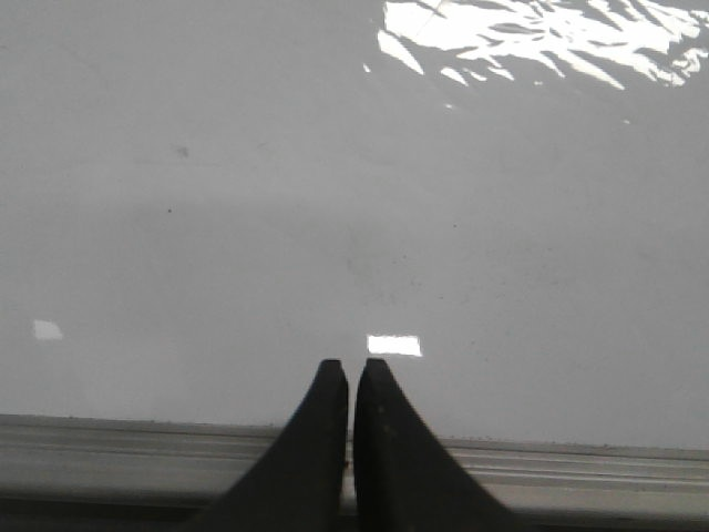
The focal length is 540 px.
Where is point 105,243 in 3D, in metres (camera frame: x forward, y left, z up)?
(0.169, 0.077, 0.000)

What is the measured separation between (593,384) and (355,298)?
0.076 m

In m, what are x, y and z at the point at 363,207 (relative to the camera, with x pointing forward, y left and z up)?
(0.170, -0.003, 0.011)

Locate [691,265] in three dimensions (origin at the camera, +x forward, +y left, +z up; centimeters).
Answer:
(16.7, -10.2, -0.6)

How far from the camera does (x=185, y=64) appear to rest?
172 mm

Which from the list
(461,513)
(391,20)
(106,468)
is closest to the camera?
(461,513)

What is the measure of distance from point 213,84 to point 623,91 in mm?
127

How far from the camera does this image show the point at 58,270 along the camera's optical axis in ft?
0.552

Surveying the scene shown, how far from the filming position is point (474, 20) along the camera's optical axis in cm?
17.2

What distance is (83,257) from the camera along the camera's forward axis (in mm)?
169

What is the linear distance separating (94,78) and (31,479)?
0.387 ft

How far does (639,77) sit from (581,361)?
0.090 metres

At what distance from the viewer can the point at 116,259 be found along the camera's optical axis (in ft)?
0.555

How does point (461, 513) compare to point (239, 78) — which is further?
point (239, 78)

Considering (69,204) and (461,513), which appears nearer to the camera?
(461,513)

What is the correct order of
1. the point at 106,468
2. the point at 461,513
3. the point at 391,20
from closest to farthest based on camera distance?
the point at 461,513
the point at 106,468
the point at 391,20

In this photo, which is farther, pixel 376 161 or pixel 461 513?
pixel 376 161

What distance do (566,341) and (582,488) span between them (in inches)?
1.63

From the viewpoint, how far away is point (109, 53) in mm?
172

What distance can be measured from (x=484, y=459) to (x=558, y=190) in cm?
8.4

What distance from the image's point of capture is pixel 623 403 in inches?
6.51

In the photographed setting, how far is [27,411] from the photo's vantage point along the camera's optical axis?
160mm

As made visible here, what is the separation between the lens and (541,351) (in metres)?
0.167
